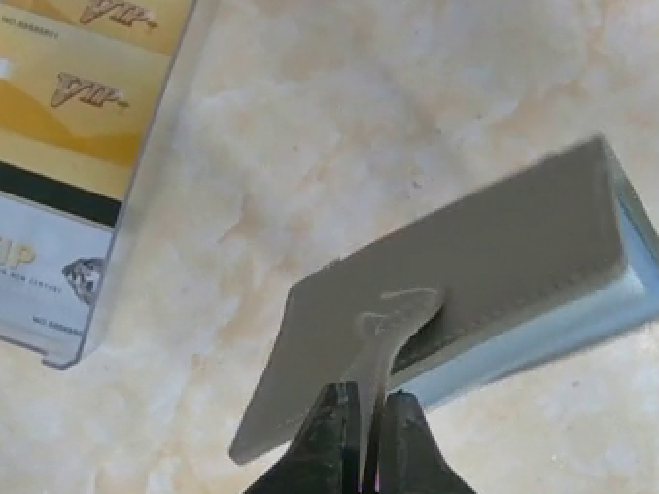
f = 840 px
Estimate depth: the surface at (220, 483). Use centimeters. 40.2 centimeters.
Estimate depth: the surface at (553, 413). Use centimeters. 42.0 centimeters.
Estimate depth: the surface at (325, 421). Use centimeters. 12.1 centimeters.
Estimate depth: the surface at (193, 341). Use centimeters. 40.3 centimeters.
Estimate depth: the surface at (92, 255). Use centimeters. 38.9 centimeters.
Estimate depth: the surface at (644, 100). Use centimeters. 42.8 centimeters.
